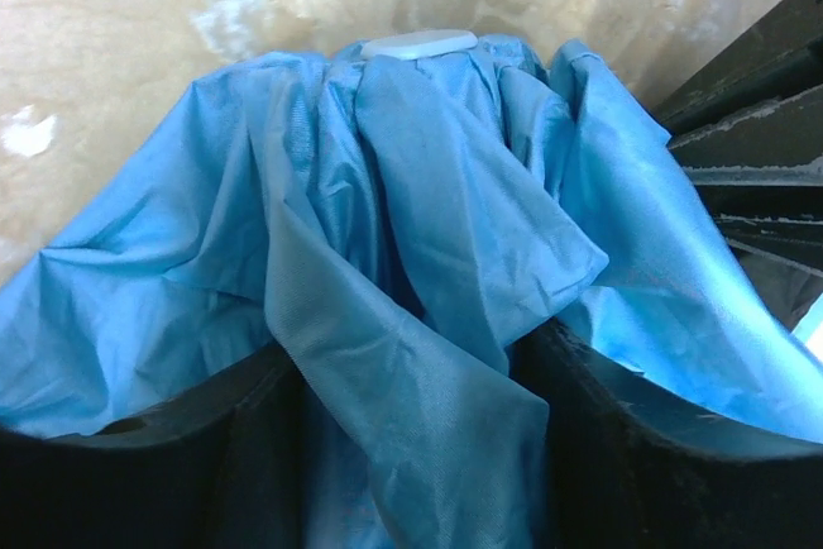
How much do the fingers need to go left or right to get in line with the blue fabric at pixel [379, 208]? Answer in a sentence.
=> Measured sideways from the fingers, the position of the blue fabric at pixel [379, 208] is 0.009 m left.
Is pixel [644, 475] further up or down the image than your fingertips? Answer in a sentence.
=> In the image, pixel [644, 475] appears further down.
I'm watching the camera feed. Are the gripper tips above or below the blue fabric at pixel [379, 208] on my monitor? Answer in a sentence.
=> In the image, the gripper tips are below the blue fabric at pixel [379, 208].
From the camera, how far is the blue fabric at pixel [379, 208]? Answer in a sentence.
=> The distance from the camera to the blue fabric at pixel [379, 208] comes out to 0.106 m.
